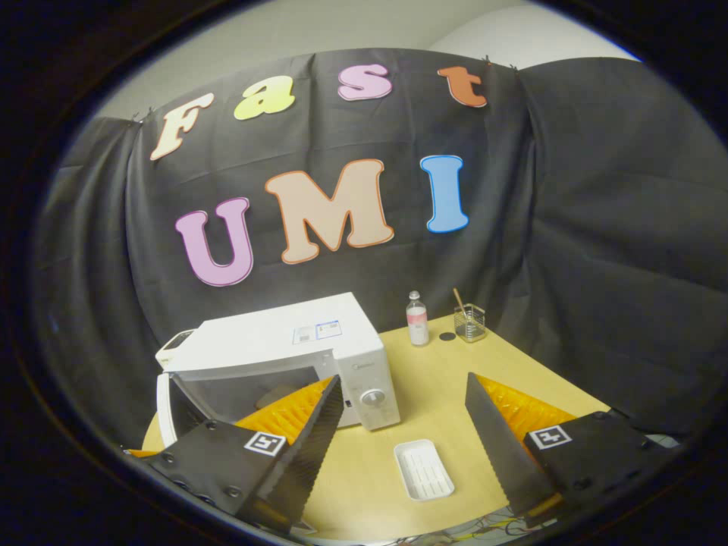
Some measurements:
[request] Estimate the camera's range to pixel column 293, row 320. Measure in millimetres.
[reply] Maybe 484 mm.
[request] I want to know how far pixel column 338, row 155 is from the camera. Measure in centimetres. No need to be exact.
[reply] I'd say 65 cm.
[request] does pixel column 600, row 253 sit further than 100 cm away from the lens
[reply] no
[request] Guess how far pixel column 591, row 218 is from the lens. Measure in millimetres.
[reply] The camera is 535 mm from pixel column 591, row 218.
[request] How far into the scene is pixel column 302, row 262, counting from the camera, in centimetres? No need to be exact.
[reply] I'd estimate 73 cm.
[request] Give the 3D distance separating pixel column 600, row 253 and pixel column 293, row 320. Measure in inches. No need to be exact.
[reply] roughly 38 in
